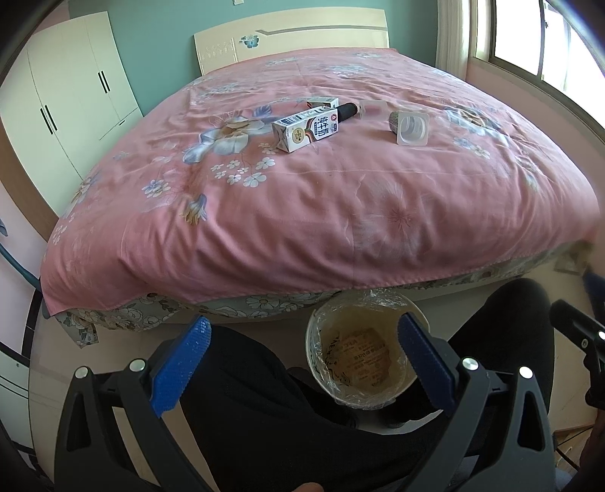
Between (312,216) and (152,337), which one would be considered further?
(152,337)

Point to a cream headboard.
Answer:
(291, 41)

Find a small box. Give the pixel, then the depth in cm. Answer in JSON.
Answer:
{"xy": [323, 101], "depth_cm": 39.9}

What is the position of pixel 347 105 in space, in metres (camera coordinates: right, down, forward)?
(0.089, -0.308, 0.414)

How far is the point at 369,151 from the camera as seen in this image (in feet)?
1.043

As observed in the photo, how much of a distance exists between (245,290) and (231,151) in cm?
24.3

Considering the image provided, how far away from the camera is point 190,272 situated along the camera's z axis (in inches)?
11.93

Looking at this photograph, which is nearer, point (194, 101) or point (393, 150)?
point (393, 150)

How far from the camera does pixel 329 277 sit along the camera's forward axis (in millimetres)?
330

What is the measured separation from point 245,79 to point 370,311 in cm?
116.7

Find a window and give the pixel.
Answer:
(548, 41)

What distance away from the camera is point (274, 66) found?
1056mm

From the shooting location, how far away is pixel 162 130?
586 millimetres

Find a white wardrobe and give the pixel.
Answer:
(68, 98)

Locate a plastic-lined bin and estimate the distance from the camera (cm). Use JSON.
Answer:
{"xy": [362, 352], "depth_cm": 61.3}

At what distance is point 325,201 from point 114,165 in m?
0.698

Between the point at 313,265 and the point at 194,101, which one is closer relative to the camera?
the point at 313,265

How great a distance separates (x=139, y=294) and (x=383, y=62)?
1542mm

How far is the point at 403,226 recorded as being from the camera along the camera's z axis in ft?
0.949

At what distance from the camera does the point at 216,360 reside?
27.5cm

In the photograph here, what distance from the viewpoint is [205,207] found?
0.972 ft

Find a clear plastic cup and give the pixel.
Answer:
(411, 127)

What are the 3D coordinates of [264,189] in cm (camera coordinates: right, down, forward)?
(-5.4, -8.2, 29.8)
